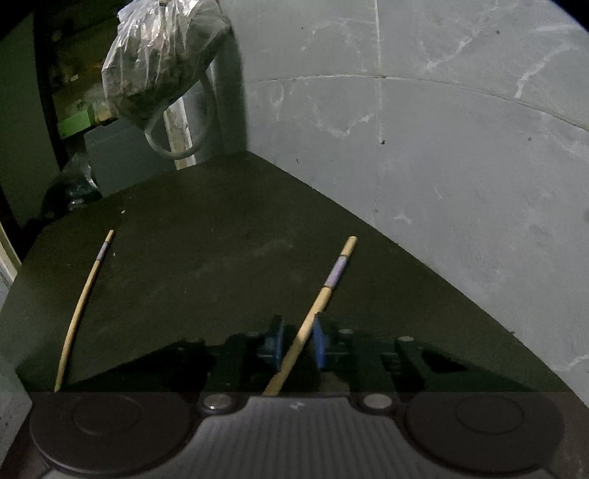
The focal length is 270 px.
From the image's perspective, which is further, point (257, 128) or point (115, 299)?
point (257, 128)

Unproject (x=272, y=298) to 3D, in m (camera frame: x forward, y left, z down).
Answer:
(0.197, 0.018, 0.031)

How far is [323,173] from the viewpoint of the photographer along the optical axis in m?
0.318

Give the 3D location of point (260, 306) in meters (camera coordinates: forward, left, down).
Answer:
(0.192, 0.027, 0.036)

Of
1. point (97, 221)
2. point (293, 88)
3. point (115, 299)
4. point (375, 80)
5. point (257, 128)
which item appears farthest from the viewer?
point (257, 128)

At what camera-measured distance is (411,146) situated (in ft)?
0.619

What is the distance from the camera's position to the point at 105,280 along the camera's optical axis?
23.0 cm

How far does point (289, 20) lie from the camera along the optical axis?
23.6 cm

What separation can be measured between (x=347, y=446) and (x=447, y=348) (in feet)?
0.451

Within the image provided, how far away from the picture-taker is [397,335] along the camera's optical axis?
0.160 m

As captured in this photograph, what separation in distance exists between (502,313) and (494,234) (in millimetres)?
60

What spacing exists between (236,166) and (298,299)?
314 mm

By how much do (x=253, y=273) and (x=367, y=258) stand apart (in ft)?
0.311

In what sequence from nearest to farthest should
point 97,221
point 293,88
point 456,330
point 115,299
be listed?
1. point 456,330
2. point 115,299
3. point 293,88
4. point 97,221

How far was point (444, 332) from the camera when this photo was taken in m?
0.156

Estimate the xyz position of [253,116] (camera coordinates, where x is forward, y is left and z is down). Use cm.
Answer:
(44.5, 8.1, -25.0)

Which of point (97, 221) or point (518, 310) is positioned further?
point (97, 221)

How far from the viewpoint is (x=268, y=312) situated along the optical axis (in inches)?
7.36

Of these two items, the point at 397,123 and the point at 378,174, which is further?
the point at 378,174

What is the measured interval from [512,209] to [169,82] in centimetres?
48.5

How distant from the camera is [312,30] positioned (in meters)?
0.215

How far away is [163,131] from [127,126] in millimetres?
387

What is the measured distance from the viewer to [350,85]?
0.705ft
